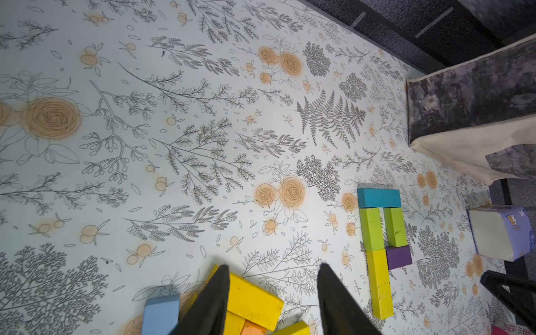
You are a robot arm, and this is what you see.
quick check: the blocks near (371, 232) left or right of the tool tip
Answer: Right!
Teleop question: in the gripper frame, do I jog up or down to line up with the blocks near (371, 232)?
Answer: Down.
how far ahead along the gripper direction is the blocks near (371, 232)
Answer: 15.6 cm forward.
